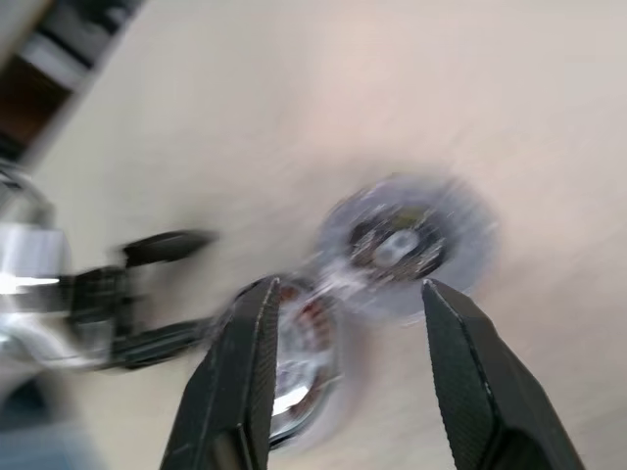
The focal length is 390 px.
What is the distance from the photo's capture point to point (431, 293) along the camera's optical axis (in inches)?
3.71

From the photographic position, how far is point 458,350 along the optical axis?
0.251ft

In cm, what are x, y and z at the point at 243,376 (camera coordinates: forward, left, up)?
(6.4, 1.1, -2.4)

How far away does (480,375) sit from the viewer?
0.07m

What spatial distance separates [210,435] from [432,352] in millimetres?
55

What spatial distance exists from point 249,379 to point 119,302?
217mm

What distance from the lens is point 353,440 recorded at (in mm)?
173

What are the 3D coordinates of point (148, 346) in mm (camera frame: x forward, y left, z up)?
(235, 97, -68)

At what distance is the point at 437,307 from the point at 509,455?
0.03 meters

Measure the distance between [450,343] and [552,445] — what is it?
0.03 meters

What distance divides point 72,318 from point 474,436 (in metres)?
0.23

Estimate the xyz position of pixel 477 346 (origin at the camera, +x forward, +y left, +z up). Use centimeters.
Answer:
(7.2, -3.2, -2.1)

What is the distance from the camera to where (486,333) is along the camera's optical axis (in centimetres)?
7.5

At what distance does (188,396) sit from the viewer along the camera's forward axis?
65mm

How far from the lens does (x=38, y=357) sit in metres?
0.22

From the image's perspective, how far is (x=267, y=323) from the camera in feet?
0.27

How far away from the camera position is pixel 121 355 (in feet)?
0.76

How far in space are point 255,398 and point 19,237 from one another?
0.713 ft
